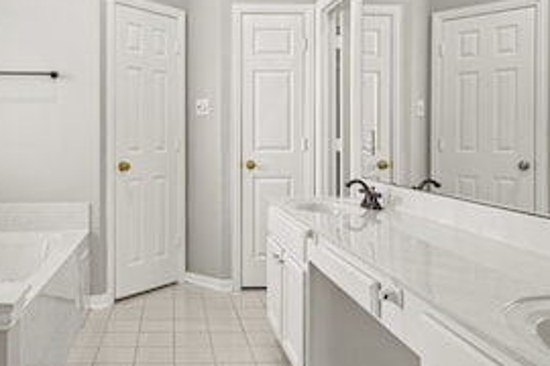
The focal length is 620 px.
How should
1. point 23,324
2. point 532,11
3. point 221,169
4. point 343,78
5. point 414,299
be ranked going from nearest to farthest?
1. point 414,299
2. point 532,11
3. point 23,324
4. point 343,78
5. point 221,169

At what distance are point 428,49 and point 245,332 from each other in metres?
1.98

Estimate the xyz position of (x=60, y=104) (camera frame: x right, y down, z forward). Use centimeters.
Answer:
(-140, -51, 387)

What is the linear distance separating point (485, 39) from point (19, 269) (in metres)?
2.77

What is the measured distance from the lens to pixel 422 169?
2.56 metres

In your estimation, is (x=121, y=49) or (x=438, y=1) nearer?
(x=438, y=1)

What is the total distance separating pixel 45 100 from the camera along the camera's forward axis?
3845mm

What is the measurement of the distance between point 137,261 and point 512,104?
300 centimetres

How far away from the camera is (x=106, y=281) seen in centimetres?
404

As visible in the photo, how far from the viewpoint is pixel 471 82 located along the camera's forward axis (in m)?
2.09

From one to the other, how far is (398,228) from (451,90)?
1.75ft

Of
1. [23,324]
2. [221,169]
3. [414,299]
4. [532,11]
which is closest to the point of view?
[414,299]

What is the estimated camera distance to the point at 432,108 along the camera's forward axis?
238 cm

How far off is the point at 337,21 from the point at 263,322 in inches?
75.8

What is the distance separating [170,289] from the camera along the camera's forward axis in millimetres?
4538

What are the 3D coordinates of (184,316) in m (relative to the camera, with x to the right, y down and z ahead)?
(-0.58, 0.82, 3.92)

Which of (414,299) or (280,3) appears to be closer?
(414,299)

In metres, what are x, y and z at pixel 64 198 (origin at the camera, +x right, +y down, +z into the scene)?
(-1.38, 0.10, 3.92)

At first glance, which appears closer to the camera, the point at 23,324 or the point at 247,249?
the point at 23,324

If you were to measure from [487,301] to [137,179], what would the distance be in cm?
326

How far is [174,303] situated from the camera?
4.18 m

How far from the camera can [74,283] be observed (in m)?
3.34

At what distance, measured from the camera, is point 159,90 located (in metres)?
4.39
